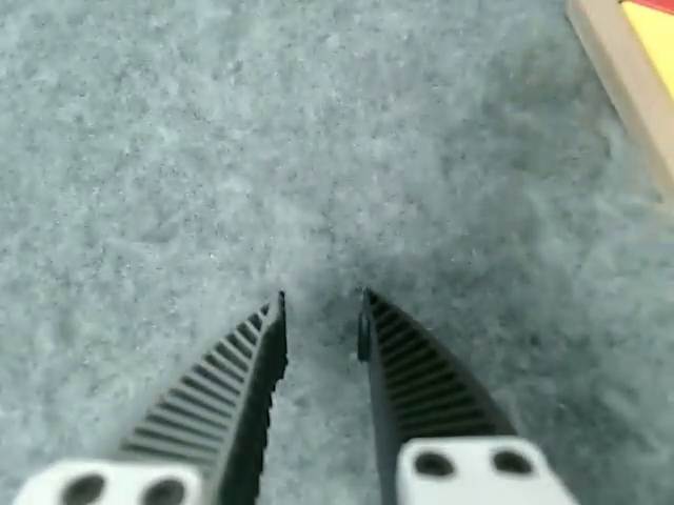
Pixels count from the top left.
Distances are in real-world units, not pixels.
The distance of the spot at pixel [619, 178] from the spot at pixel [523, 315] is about 5 cm.
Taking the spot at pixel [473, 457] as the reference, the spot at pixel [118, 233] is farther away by 8 cm.
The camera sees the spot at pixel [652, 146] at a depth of 13 cm.
